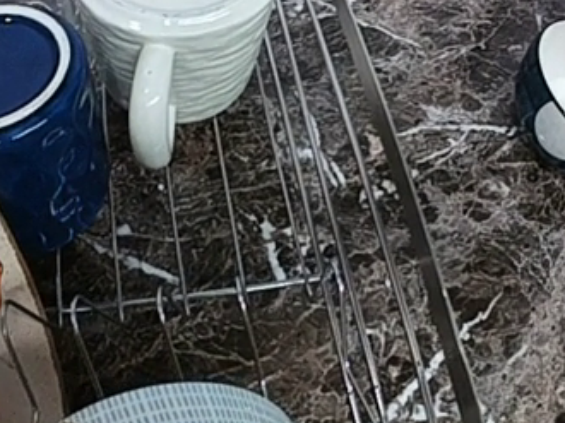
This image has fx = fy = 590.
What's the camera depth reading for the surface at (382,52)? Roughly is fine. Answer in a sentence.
Measured from the camera, the surface at (382,52) is 396 mm away.
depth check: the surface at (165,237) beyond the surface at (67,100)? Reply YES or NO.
YES
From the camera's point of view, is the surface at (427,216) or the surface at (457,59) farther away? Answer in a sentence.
Ranking the surface at (457,59) and the surface at (427,216) by depth, the farther comes out as the surface at (457,59).
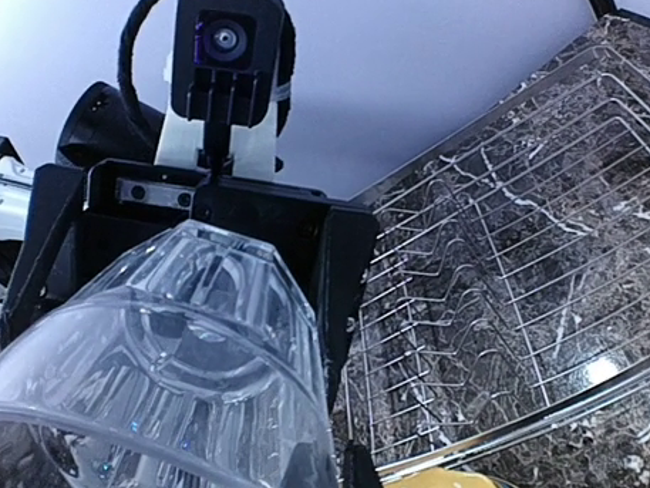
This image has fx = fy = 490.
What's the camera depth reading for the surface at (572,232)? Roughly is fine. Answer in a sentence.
Measured from the camera, the surface at (572,232) is 452 mm away.
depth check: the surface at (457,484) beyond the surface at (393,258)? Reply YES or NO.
NO
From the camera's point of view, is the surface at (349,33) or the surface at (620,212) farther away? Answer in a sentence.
Ranking the surface at (620,212) and the surface at (349,33) by depth, the farther comes out as the surface at (349,33).
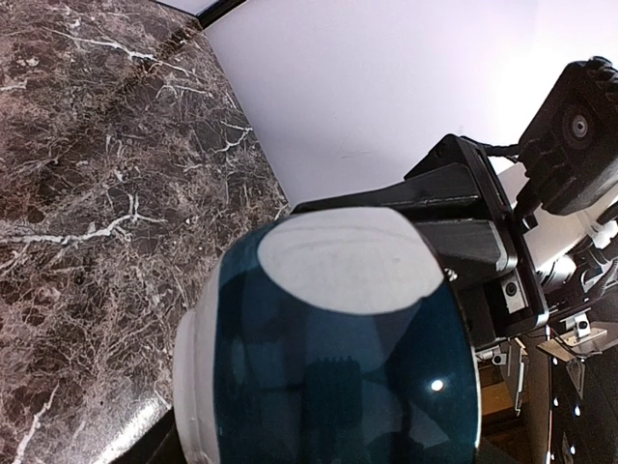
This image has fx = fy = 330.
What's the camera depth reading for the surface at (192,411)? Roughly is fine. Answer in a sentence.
Measured from the camera, the surface at (192,411) is 65 mm away.
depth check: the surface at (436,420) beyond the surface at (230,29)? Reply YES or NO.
NO
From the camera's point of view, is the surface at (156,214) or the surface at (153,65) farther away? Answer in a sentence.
Ranking the surface at (153,65) and the surface at (156,214) by depth, the farther comes out as the surface at (153,65).
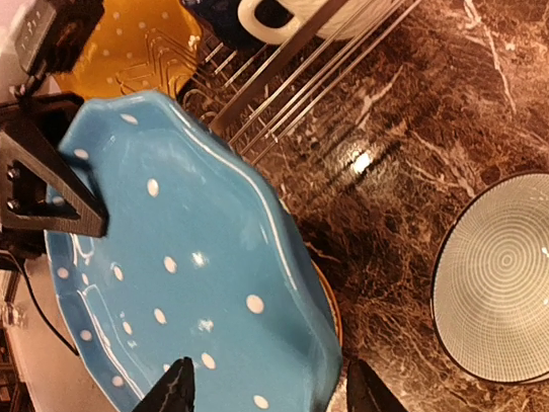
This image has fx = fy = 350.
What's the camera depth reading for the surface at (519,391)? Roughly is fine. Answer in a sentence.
Measured from the camera, the surface at (519,391) is 180 mm away.
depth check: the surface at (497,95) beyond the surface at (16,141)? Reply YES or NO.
YES
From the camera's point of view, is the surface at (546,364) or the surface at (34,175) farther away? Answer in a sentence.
Ranking the surface at (34,175) and the surface at (546,364) by depth, the farther comes out as the surface at (34,175).
